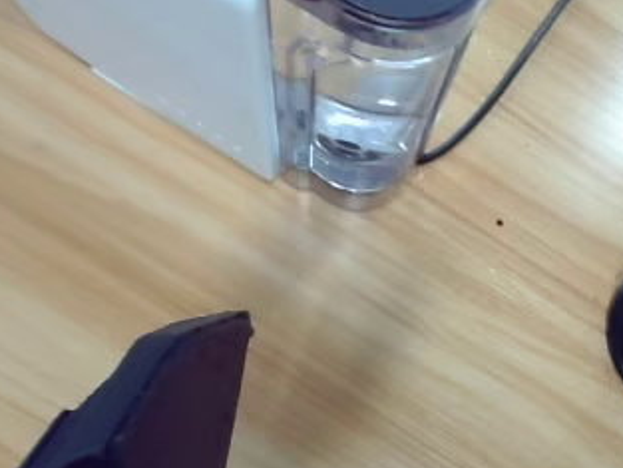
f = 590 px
[request] How far back from the lens is the point at [6, 112] in cm? Leave out the unit.
[reply] 39.9
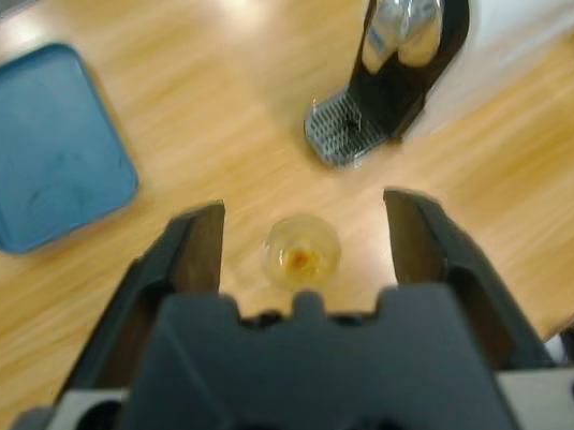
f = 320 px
[request] How far back from the lens is the point at [382, 5] in cm? Leave out the unit.
[reply] 22.6
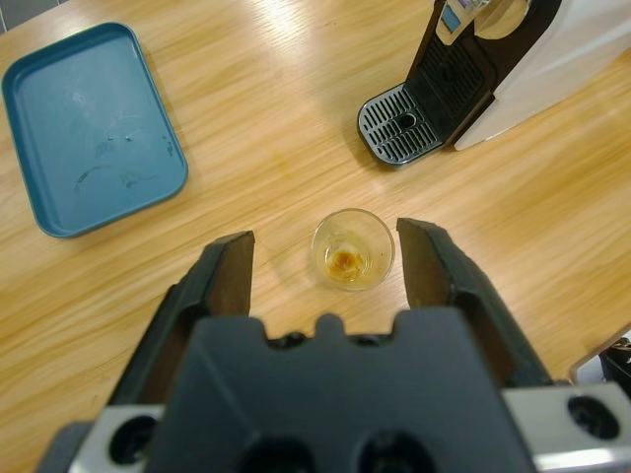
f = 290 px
[request] How far back from the lens is the point at [271, 236] in cm? Leave out the unit.
[reply] 32.8
